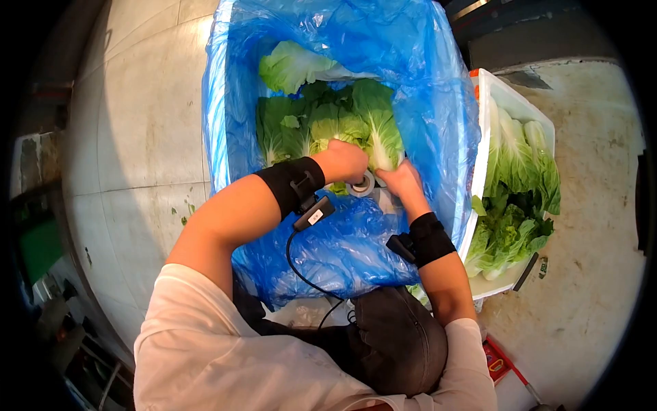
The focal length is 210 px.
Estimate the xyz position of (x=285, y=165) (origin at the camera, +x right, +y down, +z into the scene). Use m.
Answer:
(-0.066, -0.054, 0.295)

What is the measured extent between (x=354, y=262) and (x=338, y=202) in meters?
0.144

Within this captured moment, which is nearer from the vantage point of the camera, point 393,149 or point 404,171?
point 404,171

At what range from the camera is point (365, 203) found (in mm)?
491

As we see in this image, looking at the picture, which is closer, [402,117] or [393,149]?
[402,117]

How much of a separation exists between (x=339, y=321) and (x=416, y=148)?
1.877ft

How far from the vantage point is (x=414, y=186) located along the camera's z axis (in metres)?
0.395

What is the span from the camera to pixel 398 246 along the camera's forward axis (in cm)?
39.7

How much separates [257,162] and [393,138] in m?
0.321

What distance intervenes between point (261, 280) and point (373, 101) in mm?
497

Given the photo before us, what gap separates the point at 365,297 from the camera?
1.287ft

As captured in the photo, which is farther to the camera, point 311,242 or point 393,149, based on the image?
point 393,149

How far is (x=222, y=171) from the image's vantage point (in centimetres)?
27.5

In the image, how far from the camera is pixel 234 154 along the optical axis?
0.988ft

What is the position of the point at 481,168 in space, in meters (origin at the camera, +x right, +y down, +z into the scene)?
(0.312, -0.073, 0.353)

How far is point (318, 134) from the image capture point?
0.499m

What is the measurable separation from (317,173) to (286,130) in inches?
9.81

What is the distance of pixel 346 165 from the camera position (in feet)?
1.088

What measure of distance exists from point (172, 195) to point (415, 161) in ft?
2.277

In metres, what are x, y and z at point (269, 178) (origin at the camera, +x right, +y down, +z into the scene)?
(-0.083, -0.033, 0.272)

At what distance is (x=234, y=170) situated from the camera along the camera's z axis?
0.969ft
